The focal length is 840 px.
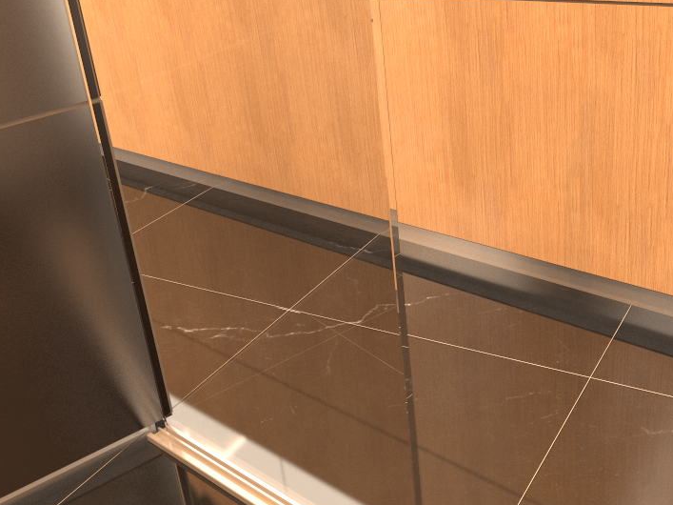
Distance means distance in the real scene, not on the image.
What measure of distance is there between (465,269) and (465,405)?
77 centimetres

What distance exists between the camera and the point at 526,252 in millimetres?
2759

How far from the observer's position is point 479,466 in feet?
6.76

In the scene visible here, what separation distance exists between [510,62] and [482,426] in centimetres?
107

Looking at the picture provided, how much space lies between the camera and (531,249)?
2740mm

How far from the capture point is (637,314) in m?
2.58

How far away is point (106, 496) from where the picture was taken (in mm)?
2104

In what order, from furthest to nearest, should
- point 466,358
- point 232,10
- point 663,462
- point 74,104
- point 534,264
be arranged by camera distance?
point 534,264
point 466,358
point 663,462
point 74,104
point 232,10

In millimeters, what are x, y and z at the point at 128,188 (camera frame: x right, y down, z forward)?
(-471, -146, 1908)

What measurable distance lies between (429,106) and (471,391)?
0.98 m

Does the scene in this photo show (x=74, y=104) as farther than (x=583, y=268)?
No

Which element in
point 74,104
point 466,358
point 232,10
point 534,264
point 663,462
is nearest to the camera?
point 232,10

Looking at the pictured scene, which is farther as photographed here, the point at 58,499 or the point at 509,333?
the point at 509,333

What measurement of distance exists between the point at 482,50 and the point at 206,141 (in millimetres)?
1234

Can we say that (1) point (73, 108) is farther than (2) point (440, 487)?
No

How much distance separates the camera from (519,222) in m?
2.73

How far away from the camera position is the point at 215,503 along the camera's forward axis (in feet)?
6.70

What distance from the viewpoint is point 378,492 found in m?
1.70

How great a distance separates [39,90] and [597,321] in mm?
1714

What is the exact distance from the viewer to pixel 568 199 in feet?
8.43

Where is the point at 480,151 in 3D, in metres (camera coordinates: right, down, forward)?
(0.46, -0.33, 2.72)

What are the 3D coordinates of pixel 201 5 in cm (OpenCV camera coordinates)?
(-24, -44, 147)

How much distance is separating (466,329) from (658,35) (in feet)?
3.29
